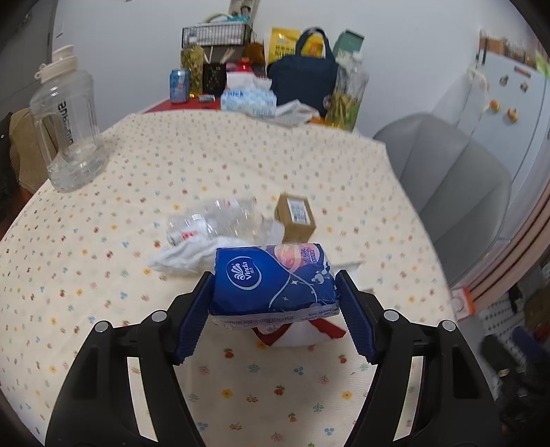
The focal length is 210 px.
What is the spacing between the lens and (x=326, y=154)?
38.2cm

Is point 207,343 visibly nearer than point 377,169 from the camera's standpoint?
Yes

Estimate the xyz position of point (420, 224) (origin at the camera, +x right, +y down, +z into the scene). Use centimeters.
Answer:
(23.0, 0.3, 28.3)

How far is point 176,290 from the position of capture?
160 mm

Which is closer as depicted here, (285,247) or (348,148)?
(285,247)

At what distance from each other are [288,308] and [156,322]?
64 mm

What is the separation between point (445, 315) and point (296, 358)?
18.3 cm

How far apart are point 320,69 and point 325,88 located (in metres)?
0.060

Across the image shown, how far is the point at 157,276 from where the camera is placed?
165 millimetres

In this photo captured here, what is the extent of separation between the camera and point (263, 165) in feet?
1.041

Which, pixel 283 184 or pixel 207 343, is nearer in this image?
pixel 207 343

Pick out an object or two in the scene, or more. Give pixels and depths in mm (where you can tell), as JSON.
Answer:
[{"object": "small brown cardboard box", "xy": [296, 221], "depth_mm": 200}, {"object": "crumpled white tissue", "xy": [180, 256], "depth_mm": 149}, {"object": "large clear water jug", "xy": [67, 126]}, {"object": "crushed clear plastic bottle", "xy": [219, 221]}]

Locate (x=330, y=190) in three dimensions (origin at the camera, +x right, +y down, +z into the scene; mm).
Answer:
(80, -48, 299)

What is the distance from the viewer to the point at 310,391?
0.389 feet

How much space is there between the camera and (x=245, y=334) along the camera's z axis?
146mm

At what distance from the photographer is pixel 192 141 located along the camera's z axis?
345mm

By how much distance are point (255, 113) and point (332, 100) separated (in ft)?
0.700

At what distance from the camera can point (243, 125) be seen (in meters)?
0.427
